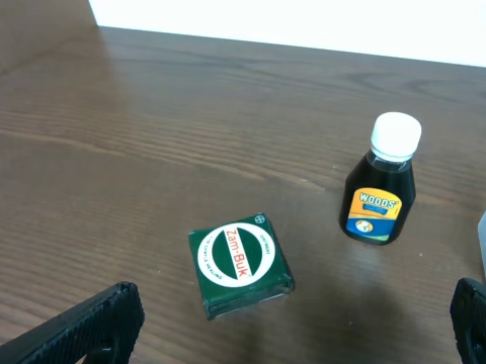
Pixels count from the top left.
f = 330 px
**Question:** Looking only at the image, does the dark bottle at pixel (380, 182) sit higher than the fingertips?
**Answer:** Yes

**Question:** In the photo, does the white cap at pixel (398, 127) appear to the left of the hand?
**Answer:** No

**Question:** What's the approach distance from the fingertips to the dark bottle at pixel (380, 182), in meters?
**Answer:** Roughly 0.141 m

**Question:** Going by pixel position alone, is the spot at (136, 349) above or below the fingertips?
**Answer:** Below

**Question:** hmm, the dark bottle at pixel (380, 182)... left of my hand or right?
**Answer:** Right

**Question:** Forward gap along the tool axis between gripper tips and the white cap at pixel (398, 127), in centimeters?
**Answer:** Roughly 13.8 cm

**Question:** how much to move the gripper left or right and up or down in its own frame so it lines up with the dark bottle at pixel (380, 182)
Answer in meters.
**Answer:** 0.066 m to the right, then 0.031 m down

